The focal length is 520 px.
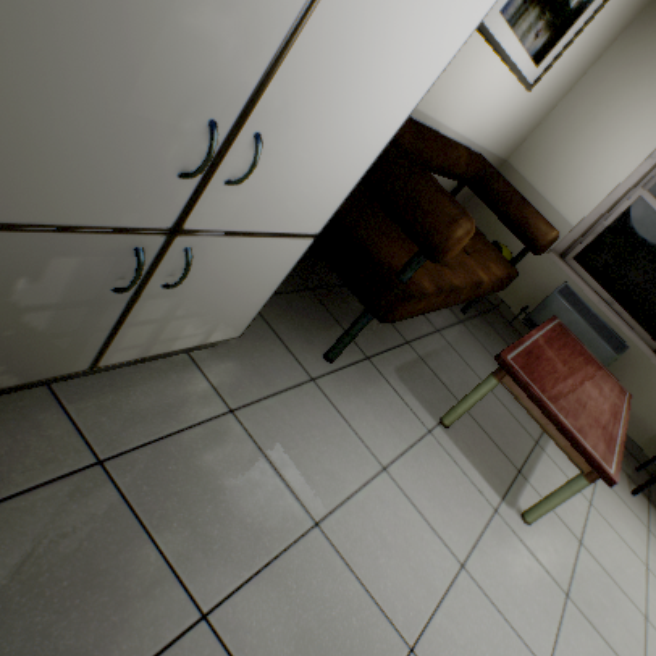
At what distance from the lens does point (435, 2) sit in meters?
1.22

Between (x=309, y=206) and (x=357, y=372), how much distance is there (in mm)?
1161

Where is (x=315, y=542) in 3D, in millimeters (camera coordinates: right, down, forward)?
(-31, 711, 1719)

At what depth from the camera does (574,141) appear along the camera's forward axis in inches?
166

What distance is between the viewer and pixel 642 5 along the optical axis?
3730 mm

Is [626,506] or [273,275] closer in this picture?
[273,275]

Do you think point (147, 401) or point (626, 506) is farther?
point (626, 506)

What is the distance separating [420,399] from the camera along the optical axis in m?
2.76

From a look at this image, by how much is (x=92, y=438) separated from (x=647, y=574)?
3.18 m

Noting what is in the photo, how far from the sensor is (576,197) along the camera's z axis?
14.0 feet

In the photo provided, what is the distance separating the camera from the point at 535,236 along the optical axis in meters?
3.66

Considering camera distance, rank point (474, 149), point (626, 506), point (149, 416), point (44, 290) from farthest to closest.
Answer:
point (474, 149) → point (626, 506) → point (149, 416) → point (44, 290)

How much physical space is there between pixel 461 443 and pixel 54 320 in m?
2.04

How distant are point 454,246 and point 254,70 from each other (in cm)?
116

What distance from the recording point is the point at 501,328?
4453 millimetres

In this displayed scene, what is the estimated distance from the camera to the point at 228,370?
6.74 feet

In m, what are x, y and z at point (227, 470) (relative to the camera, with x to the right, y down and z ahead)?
(-0.31, 0.47, 1.72)

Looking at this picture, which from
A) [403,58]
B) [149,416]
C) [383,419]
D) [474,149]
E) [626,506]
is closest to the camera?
[403,58]

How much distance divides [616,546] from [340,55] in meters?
3.13

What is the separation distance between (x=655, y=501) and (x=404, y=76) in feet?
13.2

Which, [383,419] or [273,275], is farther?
[383,419]

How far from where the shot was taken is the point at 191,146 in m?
1.12

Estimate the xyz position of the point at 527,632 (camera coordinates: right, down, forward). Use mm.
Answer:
(811, 1234, 1980)
